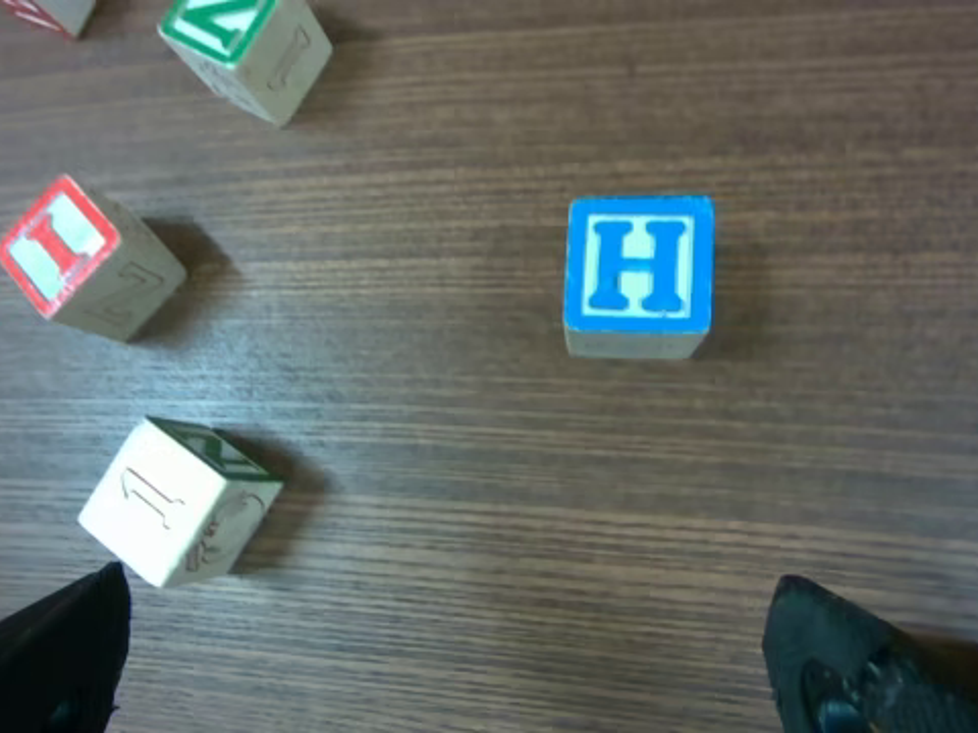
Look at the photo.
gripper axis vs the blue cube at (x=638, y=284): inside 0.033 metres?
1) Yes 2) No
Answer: 2) No
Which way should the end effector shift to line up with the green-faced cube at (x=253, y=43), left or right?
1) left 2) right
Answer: 1) left
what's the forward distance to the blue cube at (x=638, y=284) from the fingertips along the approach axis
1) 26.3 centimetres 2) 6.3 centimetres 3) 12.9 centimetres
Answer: 2) 6.3 centimetres
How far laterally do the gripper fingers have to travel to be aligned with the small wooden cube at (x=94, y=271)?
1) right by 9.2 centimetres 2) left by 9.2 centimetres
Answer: 2) left by 9.2 centimetres
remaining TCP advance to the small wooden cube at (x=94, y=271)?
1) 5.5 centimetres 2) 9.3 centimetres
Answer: 2) 9.3 centimetres
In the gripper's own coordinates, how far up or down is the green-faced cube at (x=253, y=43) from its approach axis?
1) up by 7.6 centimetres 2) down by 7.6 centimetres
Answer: 1) up by 7.6 centimetres
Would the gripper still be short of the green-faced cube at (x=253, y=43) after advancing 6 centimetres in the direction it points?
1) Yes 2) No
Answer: 1) Yes
